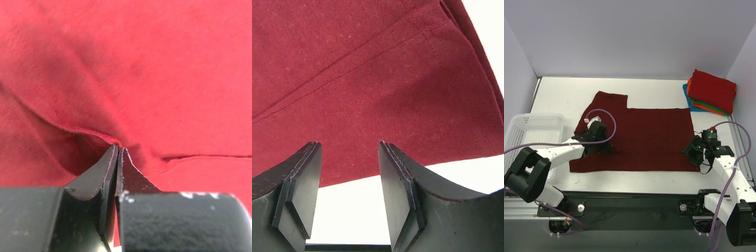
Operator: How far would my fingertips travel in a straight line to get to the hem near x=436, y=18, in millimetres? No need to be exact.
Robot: The gap between the jaw tips and the hem near x=436, y=18 is about 94 millimetres.
